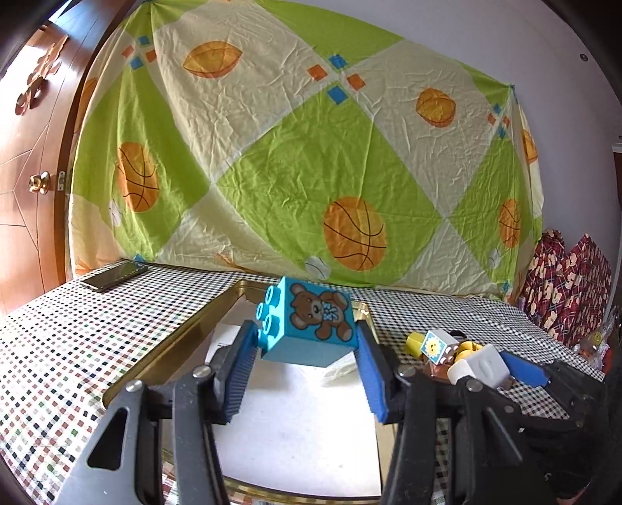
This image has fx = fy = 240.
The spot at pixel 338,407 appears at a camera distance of 19 cm.
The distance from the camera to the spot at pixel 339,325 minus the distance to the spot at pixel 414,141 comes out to -36 cm.
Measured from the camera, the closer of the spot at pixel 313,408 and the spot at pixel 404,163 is the spot at pixel 313,408.
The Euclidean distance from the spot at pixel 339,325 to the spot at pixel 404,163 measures 50 cm.
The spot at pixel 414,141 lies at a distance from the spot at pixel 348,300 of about 52 cm.
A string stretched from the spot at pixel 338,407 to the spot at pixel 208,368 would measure 16 cm.
